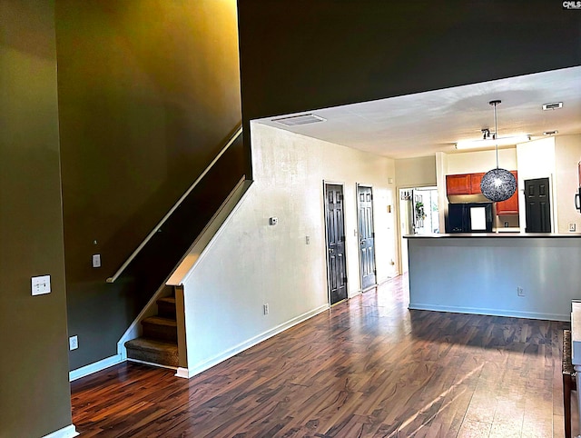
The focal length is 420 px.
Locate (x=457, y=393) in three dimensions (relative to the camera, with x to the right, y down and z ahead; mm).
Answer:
(1356, 1415, 3410)

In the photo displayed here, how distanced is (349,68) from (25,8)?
9.62 ft

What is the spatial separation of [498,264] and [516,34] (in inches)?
126

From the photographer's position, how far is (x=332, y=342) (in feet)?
16.1

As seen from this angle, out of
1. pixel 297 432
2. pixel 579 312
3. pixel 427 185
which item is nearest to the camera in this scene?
pixel 579 312

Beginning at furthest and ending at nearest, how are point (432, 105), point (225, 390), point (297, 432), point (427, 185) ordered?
point (427, 185) > point (432, 105) > point (225, 390) > point (297, 432)

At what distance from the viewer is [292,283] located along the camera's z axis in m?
5.74

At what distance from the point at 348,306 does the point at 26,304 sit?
477 centimetres

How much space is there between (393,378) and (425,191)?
865 cm

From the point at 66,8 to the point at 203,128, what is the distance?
2341 millimetres

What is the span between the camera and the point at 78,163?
4301 mm

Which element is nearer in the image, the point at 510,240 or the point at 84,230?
the point at 84,230

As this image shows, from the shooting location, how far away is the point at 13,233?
273cm

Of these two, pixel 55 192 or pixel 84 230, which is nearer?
pixel 55 192

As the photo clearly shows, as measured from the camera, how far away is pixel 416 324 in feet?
18.1

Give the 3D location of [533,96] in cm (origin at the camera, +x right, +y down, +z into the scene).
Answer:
(252, -127, 438)

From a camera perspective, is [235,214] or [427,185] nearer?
[235,214]

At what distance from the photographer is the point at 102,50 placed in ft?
15.3

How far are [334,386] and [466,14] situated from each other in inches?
141

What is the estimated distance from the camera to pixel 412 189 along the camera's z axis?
9.81 metres

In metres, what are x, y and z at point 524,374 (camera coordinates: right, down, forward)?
(2.07, 1.38, 3.73)

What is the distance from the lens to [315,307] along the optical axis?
20.5 feet

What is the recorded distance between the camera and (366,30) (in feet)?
14.3
